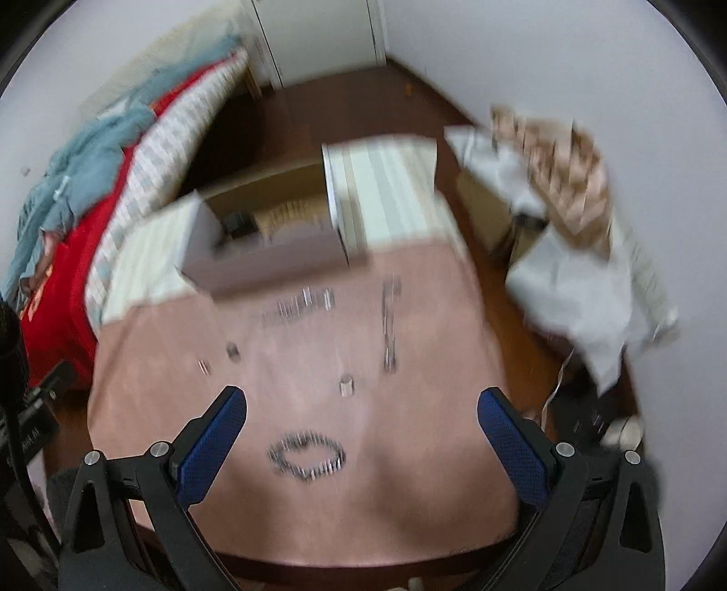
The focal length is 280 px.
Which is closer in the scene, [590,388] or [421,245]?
[421,245]

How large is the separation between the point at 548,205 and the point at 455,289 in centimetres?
51.9

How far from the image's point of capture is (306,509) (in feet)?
0.671

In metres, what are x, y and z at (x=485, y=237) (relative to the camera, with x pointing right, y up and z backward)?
(0.337, 0.195, -0.689)

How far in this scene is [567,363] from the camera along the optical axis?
1.931ft

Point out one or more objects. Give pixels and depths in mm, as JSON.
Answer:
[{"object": "beige patterned cloth", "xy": [559, 173], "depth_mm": 504}]

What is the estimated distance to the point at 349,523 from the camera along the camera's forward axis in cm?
19.6

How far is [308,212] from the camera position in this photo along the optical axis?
0.340 metres

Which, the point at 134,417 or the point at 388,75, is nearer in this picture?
the point at 134,417

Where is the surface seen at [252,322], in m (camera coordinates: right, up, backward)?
(-0.119, -0.014, -0.291)

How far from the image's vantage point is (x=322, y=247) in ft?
0.876

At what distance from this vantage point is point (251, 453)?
0.763ft

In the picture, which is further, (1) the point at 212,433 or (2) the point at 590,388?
(2) the point at 590,388

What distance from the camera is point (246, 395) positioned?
0.258 m

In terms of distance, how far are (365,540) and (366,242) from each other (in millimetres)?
307

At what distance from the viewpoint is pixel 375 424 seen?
232mm

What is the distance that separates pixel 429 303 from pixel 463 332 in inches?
1.70

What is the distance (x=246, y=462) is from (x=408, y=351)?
7.62 inches
